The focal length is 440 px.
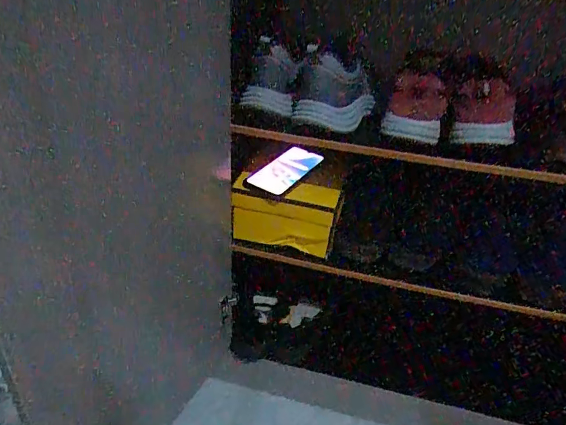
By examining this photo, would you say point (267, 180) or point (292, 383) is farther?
point (292, 383)

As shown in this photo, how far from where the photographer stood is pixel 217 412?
834 mm

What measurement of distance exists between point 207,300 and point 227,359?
0.13 m

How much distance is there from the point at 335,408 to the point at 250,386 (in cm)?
17.0

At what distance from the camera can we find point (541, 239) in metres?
0.71

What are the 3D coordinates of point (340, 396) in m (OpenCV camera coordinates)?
(0.111, 0.353, 0.845)

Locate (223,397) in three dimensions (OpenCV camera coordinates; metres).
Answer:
(-0.115, 0.357, 0.850)

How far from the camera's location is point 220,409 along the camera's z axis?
0.84 meters

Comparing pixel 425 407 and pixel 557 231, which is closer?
pixel 557 231

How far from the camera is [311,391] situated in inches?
33.63

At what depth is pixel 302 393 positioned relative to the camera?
0.85m

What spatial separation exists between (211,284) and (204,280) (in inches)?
0.65

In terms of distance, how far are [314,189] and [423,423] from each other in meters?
0.47

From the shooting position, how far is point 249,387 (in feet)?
2.82

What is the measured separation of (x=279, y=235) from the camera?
76.5 centimetres

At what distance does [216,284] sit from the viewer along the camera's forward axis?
0.83 meters

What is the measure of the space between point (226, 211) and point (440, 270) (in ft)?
1.25

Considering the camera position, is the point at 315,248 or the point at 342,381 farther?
the point at 342,381

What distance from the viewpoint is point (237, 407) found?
2.756ft

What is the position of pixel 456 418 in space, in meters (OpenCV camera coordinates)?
(0.316, 0.374, 0.801)

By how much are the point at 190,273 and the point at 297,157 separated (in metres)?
0.30
